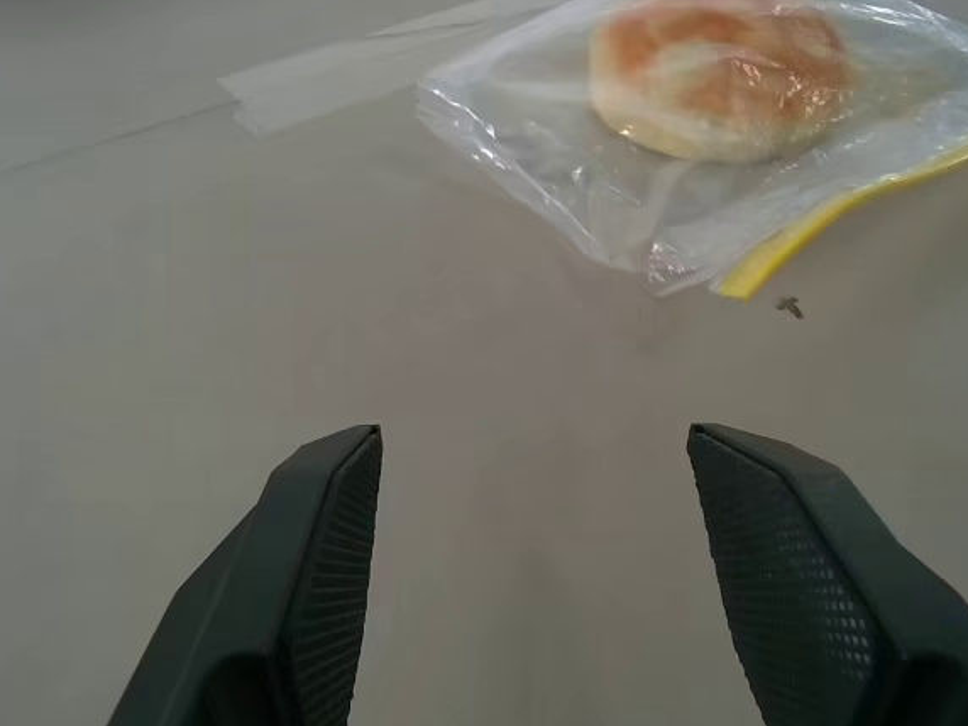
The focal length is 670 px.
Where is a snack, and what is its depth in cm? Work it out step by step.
Position in the image: (708, 71)
Opposite edges: (591, 72), (850, 72)
Span in the image = 850 - 591 = 259 px
True span: about 8.4 cm
Distance = focal length * true span / span in the image = 670 * 8.4 / 259 = 21.7 cm
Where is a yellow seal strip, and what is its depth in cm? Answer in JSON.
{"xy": [775, 249], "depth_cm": 17.7}
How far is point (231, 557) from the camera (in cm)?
6.6
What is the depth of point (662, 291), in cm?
18.9
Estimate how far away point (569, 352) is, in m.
0.179
